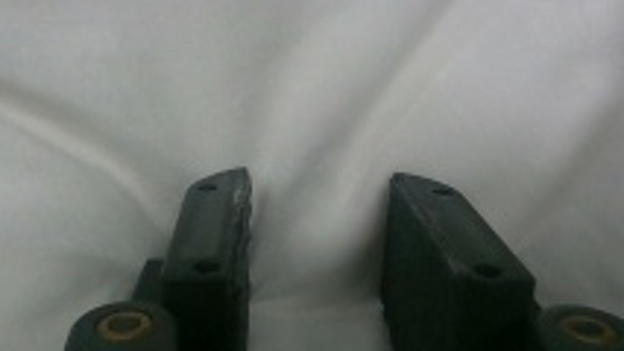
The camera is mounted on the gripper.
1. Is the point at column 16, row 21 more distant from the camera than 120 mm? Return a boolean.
True
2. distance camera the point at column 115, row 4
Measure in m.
0.164 m or so.
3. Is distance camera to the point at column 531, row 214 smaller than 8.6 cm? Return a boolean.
False
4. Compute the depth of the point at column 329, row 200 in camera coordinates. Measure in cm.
It's 14.5 cm away.
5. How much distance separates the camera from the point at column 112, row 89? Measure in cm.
The camera is 15.6 cm from the point at column 112, row 89.
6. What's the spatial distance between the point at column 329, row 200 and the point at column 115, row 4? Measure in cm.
The distance is about 7.7 cm.
